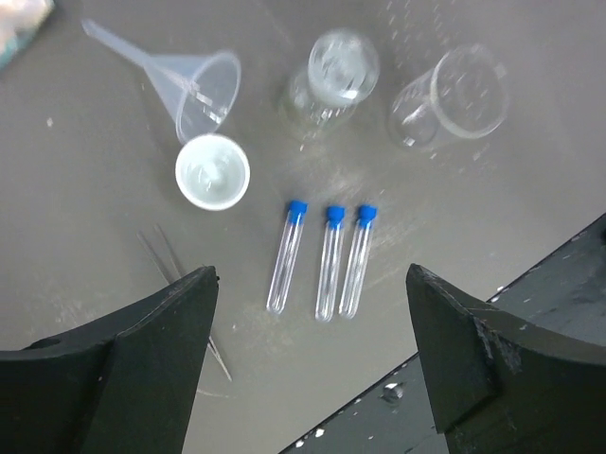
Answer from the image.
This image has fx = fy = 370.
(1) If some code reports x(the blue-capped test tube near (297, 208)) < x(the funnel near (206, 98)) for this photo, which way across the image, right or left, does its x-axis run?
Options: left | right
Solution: left
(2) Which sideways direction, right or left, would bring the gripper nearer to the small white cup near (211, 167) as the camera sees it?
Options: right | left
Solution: left
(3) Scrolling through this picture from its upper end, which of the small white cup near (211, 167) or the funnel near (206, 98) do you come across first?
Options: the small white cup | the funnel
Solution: the funnel
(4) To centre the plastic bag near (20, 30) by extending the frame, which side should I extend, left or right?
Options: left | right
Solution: left
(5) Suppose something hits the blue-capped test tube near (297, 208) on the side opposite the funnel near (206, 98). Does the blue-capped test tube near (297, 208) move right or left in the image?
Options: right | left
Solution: left
